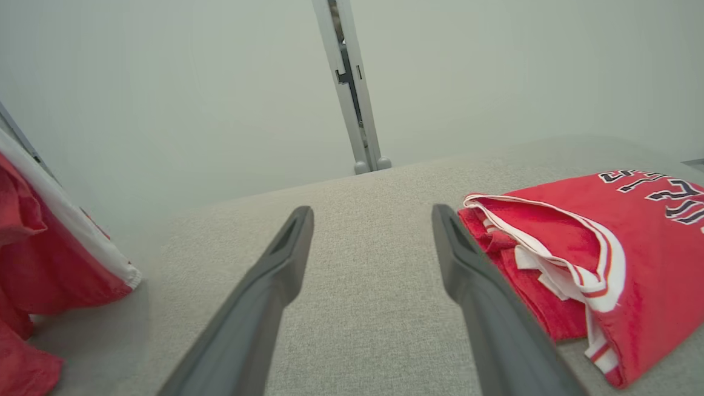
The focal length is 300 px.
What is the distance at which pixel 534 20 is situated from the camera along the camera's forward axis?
0.674m

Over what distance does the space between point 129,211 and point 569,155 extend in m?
1.233

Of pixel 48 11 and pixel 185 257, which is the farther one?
pixel 48 11

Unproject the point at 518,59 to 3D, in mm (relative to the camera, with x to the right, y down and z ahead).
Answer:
(419, -347, 720)

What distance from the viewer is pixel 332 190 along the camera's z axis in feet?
1.579

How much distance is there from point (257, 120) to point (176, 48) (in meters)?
0.264

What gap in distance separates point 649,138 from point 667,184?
0.763 m

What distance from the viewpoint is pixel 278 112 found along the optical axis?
83.8cm

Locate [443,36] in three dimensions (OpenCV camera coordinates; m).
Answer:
(0.224, -0.395, 0.710)

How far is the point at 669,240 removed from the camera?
0.706 ft

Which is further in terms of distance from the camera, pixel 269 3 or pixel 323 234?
pixel 269 3

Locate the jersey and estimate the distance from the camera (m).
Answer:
(641, 251), 0.214 m

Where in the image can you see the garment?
[11, 264]

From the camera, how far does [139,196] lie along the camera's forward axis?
99.6 cm

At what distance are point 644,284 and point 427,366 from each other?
0.534ft

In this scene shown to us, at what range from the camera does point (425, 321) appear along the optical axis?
9.62 inches

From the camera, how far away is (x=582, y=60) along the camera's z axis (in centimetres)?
70.6

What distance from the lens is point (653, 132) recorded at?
30.53 inches

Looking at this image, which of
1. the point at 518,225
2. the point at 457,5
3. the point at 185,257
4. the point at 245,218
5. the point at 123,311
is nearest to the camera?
the point at 518,225
